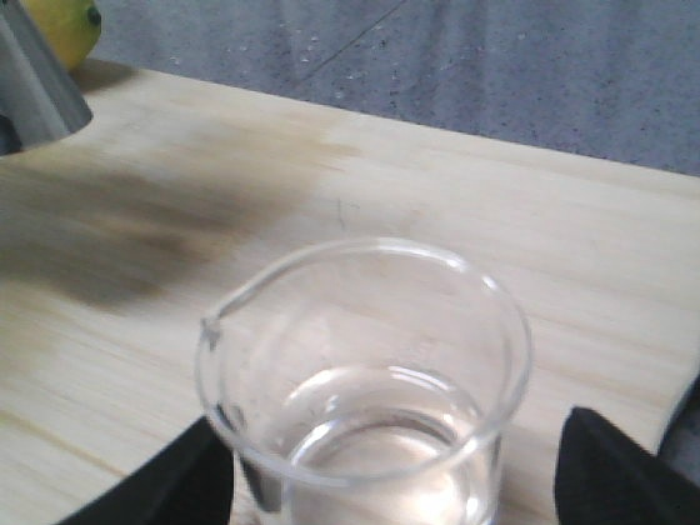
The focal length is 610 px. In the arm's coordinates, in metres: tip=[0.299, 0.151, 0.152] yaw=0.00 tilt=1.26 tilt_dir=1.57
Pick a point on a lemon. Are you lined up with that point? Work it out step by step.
Lemon: at (68, 24)
Going straight down, the gripper lands at: (408, 482)
Offset right in the image: about -0.150 m
Offset up in the image: about 0.226 m
Image right, in the arm's axes = (cos(yaw), sin(yaw)) = (cos(0.00), sin(0.00)) = (1.000, 0.000)
Image up, in the arm's axes = (-sin(yaw), cos(yaw)) = (0.000, 1.000)
Move = offset right * image right + offset up * image up = -0.150 * (1.000, 0.000) + 0.226 * (0.000, 1.000) = (-0.150, 0.226) m
Goal = tip + move = (0.299, 0.151) + (-0.150, 0.226) = (0.149, 0.377) m
Distance to move = sqrt((-0.150)^2 + 0.226^2) = 0.271 m
Lined up (within 0.02 m)? 0.271 >= 0.02, so no
